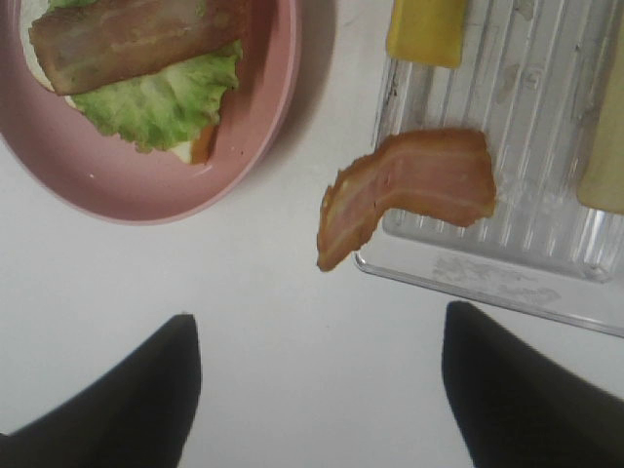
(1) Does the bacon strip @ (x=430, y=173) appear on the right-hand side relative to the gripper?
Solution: Yes
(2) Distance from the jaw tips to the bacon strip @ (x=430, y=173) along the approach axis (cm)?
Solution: About 14.1 cm
